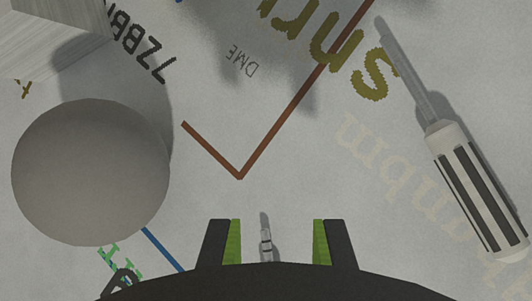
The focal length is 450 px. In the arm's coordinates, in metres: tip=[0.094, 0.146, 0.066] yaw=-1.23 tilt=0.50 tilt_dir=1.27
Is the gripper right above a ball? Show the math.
Ball: at (90, 172)
Spot straight below the gripper: (332, 219)
Offset right in the image ≈ -0.067 m
Offset up in the image ≈ 0.018 m
Image right, in the arm's axes = (cos(yaw), sin(yaw)) = (cos(-1.23), sin(-1.23)) = (0.334, -0.942)
Image up, in the arm's axes = (-sin(yaw), cos(yaw)) = (0.942, 0.334)
Move = offset right × image right + offset up × image up = -0.067 × (0.334, -0.942) + 0.018 × (0.942, 0.334) = (-0.005, 0.069) m
New position = tip + move = (0.094, 0.146) + (-0.005, 0.069) = (0.089, 0.215) m
Length of the move = √((-0.005)² + 0.069²) = 0.069 m
Lined up (within 0.02 m)? 0.069 ≥ 0.02, so no
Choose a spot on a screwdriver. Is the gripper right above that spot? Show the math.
Screwdriver: at (466, 174)
Spot straight below the gripper: (332, 219)
Offset right in the image ≈ 0.045 m
Offset up in the image ≈ 0.019 m
Image right, in the arm's axes = (cos(yaw), sin(yaw)) = (cos(-1.23), sin(-1.23)) = (0.334, -0.942)
Image up, in the arm's axes = (-sin(yaw), cos(yaw)) = (0.942, 0.334)
Move = offset right × image right + offset up × image up = 0.045 × (0.334, -0.942) + 0.019 × (0.942, 0.334) = (0.033, -0.036) m
New position = tip + move = (0.094, 0.146) + (0.033, -0.036) = (0.127, 0.110) m
Length of the move = √(0.033² + (-0.036)²) = 0.049 m
Lined up (within 0.02 m)? 0.049 ≥ 0.02, so no
